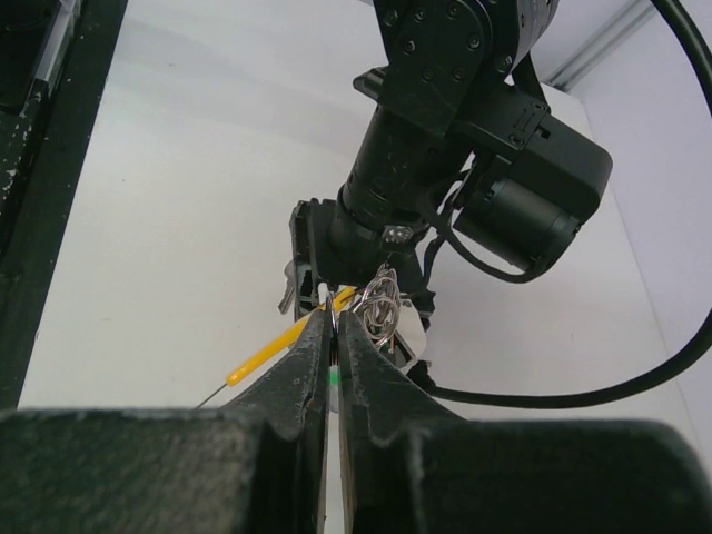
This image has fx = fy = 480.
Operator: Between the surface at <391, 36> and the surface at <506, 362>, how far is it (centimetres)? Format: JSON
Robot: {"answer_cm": 37.8}
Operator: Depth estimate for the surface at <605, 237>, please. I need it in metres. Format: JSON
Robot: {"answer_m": 0.681}
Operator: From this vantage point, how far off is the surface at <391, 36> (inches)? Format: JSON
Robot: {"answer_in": 7.8}
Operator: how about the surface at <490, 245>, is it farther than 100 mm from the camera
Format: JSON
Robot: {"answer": true}
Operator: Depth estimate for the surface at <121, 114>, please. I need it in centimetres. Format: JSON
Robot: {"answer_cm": 40.5}
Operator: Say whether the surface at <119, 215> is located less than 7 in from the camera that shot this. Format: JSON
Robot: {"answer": false}
